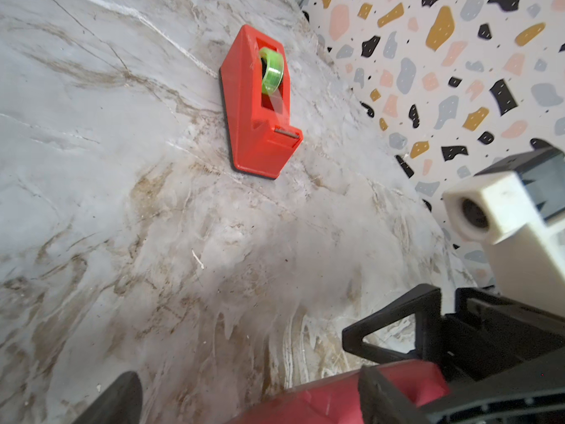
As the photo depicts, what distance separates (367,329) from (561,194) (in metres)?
0.126

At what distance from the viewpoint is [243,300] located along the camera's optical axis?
0.248 meters

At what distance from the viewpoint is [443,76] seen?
585 millimetres

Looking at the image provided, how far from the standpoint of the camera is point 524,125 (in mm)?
539

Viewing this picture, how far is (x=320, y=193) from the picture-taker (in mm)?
391

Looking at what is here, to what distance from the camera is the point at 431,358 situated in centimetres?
21.1

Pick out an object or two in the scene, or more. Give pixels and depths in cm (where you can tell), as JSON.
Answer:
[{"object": "red-orange tape dispenser", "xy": [259, 104], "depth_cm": 30.0}, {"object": "paper", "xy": [289, 423]}]

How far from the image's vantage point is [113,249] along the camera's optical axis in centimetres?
19.8

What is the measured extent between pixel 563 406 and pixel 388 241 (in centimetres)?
33.2

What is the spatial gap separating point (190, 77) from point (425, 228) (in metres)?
0.461

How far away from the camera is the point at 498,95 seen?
0.549 metres

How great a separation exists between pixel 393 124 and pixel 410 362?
580 millimetres

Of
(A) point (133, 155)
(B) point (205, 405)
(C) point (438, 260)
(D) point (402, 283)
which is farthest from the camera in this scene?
(C) point (438, 260)

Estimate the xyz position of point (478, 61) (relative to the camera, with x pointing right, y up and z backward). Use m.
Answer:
(0.341, 0.246, -0.553)

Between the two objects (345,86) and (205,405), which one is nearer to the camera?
(205,405)

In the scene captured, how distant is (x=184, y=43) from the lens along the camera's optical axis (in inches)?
13.97

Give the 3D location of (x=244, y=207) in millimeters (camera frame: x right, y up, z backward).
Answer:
(-42, 3, -297)

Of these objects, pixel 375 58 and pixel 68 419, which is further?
pixel 375 58
